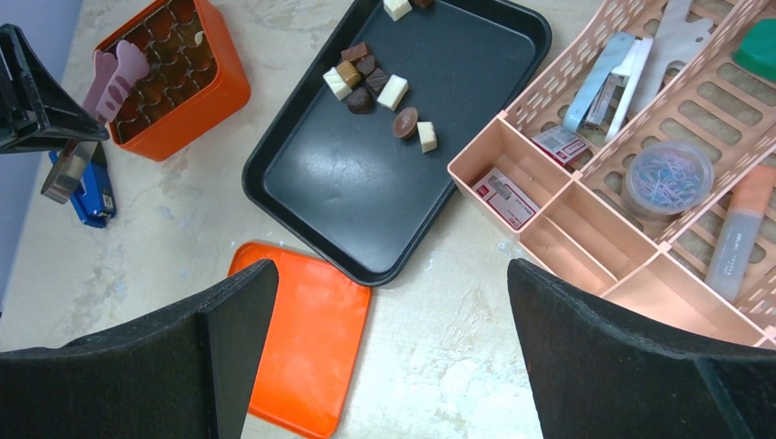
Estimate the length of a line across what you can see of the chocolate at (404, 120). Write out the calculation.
True size ≈ 3.4 cm
Edge pixels: (403, 138), (406, 108)
Apparent size = √((406 - 403)² + (138 - 108)²) = 30 px
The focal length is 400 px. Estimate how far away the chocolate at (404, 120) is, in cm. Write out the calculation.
Depth = focal length × true size / apparent size = 400 × 3.4 / 30 = 45.3 cm
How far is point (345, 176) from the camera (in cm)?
47.2
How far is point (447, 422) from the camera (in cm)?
39.1
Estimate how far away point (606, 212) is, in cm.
31.1
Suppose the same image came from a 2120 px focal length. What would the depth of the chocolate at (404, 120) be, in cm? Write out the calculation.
Depth = focal length × true size / apparent size = 2120 × 3.4 / 30 = 240.3 cm
